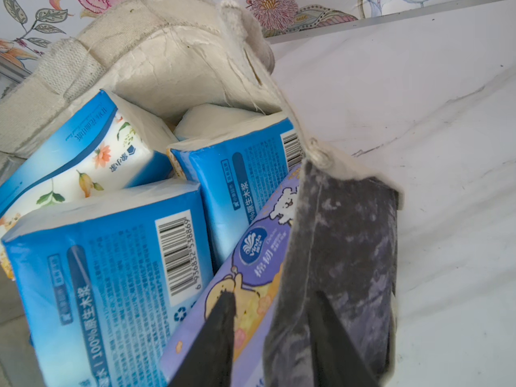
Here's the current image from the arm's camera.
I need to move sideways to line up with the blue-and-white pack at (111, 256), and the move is 3.1 inches left.
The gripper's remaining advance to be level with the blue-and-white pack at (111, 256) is 1.4 inches.
